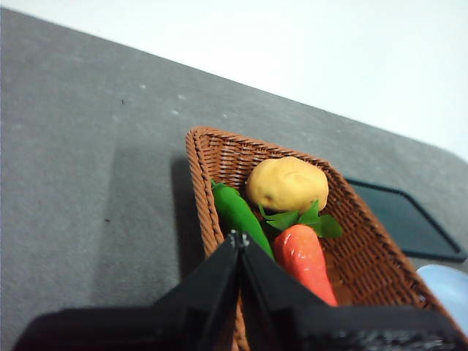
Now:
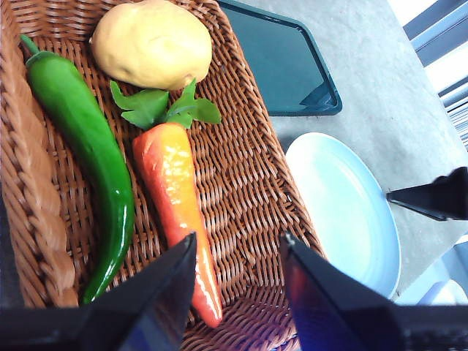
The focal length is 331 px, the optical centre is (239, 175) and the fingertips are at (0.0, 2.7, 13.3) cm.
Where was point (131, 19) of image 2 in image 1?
[273, 164]
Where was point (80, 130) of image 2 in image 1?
[241, 223]
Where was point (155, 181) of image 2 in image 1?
[293, 264]
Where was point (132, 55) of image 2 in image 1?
[274, 185]
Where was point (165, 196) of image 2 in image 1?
[302, 275]
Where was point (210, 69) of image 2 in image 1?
[327, 205]
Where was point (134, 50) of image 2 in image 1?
[275, 181]
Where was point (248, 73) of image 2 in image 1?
[361, 201]
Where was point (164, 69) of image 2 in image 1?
[295, 195]
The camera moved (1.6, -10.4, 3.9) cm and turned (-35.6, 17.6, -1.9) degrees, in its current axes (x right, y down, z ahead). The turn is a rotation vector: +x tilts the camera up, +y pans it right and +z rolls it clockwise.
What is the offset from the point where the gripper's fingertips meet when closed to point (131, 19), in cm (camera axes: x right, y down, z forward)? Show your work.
Same point in image 1: (273, 164)
Lens distortion: small
Without the rotation = (273, 164) rotated by (35.6, -17.6, 1.9) degrees = (166, -84)
Shift in y = -84 - 19 = -103 px
Pixels from centre = -84 - 175 = -259 px
Depth = (focal length · move down - pixels from centre · move ahead) / shift = (331 · (-10.4) - (-259) · 3.9) / (-103) = (-3442.4 - (-1010.1)) / (-103) = -2432.3 / (-103) = 23.6 cm
Right of the camera = (x - centre x) · depth / focal length = (131 - 239) · 23.6 / 331 = -7.7 cm
Down from the camera = (y - centre y) · depth / focal length = (19 - 175) · 23.6 / 331 = -11.1 cm
Offset = (right, down, depth) - fingertips = (-7.7, -11.1, 23.6) - (0.0, 2.7, 13.3) = (-7.7, -13.8, 10.3) cm
Would closing now pinch that exact spot? no
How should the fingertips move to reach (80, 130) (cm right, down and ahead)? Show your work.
Same point in image 1: (241, 223)
Lens distortion: small
Without the rotation = (241, 223) rotated by (35.6, -17.6, 1.9) degrees = (128, -3)
Shift in y = -3 - 130 = -133 px
Pixels from centre = -3 - 175 = -178 px
Depth = (focal length · move down - pixels from centre · move ahead) / shift = (331 · (-10.4) - (-178) · 3.9) / (-133) = (-3442.4 - (-694.2)) / (-133) = -2748.2 / (-133) = 20.7 cm
Right of the camera = (x - centre x) · depth / focal length = (80 - 239) · 20.7 / 331 = -9.9 cm
Down from the camera = (y - centre y) · depth / focal length = (130 - 175) · 20.7 / 331 = -2.8 cm
Offset = (right, down, depth) - fingertips = (-9.9, -2.8, 20.7) - (0.0, 2.7, 13.3) = (-9.9, -5.5, 7.4) cm
Would closing now pinch that exact spot? no
